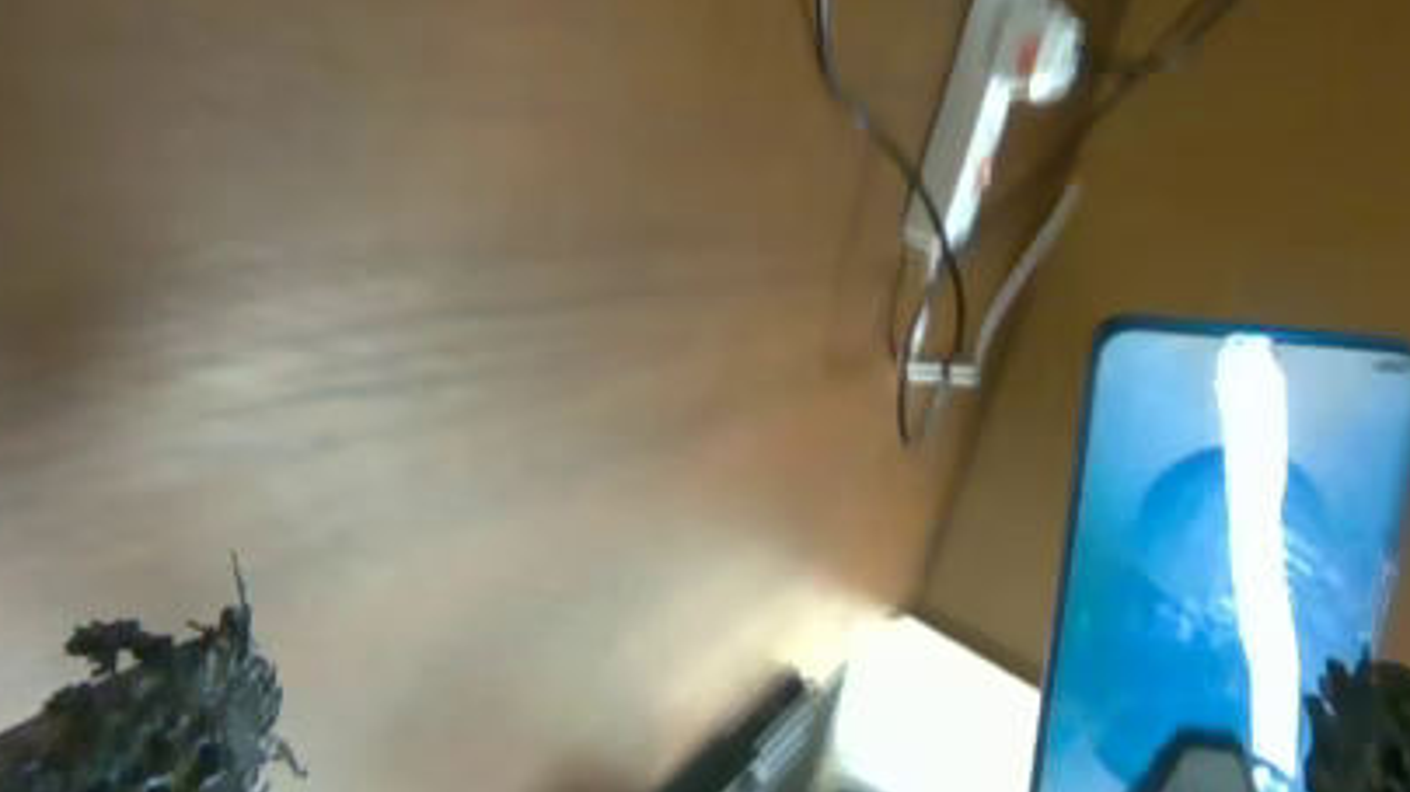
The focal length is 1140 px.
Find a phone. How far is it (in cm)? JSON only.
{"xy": [1251, 437], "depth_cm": 26.7}
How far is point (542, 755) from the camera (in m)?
0.49
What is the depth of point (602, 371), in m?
0.42
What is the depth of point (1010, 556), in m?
1.09
